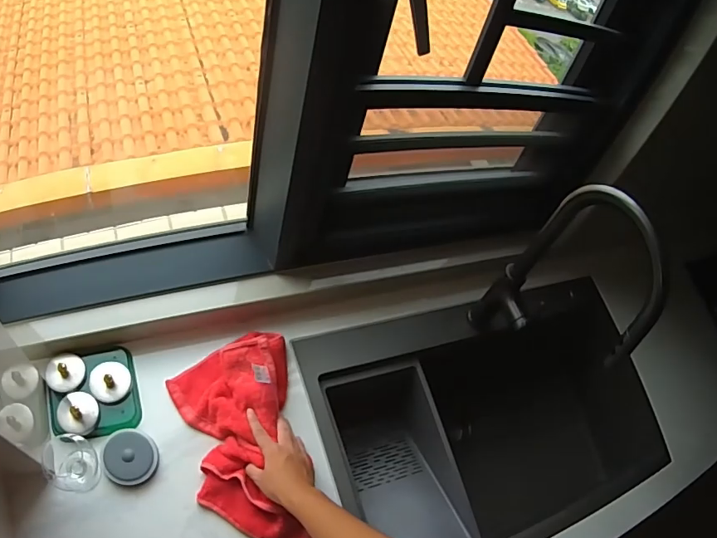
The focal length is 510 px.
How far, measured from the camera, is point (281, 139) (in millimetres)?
656

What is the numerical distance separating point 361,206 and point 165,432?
47.9 cm

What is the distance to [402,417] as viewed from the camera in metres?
1.037

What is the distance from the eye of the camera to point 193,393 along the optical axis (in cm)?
75.0

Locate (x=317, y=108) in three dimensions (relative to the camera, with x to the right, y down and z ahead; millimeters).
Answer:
(-42, -189, 577)

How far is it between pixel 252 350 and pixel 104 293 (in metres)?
0.270

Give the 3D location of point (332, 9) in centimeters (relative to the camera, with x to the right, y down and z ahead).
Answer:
(-1.4, -26.5, 47.3)

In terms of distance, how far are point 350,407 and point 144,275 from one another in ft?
1.722

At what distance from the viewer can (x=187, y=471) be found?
68.5cm

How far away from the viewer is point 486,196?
3.173ft

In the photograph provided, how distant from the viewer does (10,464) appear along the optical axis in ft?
1.731

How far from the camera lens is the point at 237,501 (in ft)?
2.188

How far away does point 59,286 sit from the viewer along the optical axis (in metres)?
0.744

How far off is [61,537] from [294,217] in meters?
0.603

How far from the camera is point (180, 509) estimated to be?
0.655m

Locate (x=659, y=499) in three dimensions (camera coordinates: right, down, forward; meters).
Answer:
(1.366, 0.912, 1.764)
